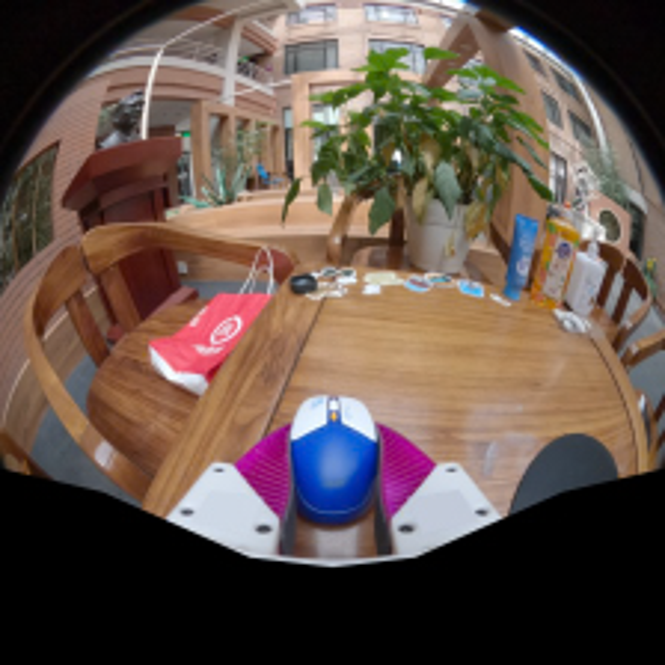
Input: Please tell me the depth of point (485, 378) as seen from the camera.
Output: 251 mm.
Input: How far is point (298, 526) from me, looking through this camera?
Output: 141 mm.
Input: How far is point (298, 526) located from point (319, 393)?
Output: 130 mm.
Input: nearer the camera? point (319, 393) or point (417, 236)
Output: Point (319, 393).
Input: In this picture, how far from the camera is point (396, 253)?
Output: 1082 mm.
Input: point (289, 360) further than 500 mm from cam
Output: No.
